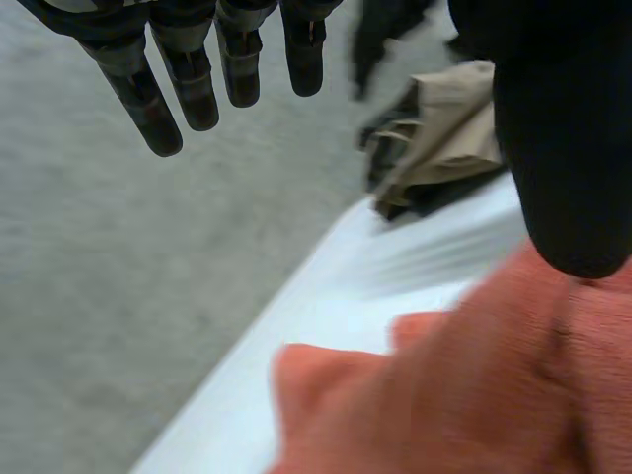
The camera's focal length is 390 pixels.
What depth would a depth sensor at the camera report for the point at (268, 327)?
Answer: about 628 millimeters
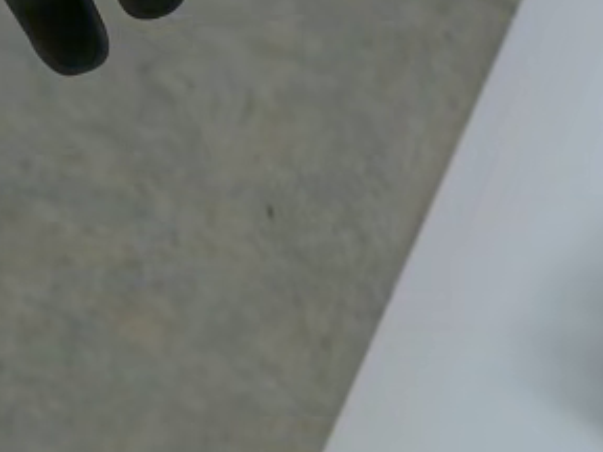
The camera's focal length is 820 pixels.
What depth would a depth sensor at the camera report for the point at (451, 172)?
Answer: about 564 millimeters
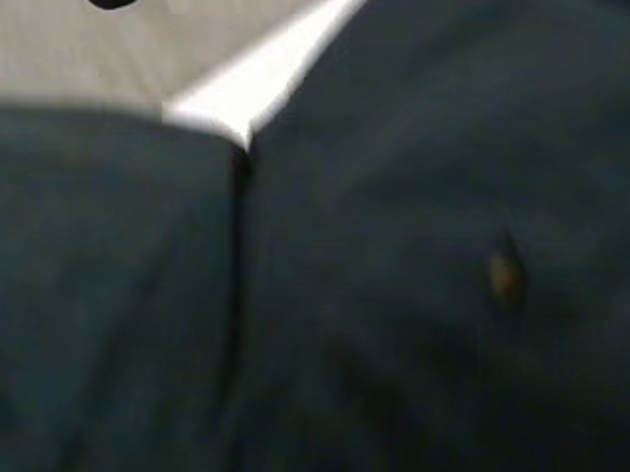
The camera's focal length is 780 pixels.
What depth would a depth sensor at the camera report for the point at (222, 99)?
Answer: about 679 millimeters
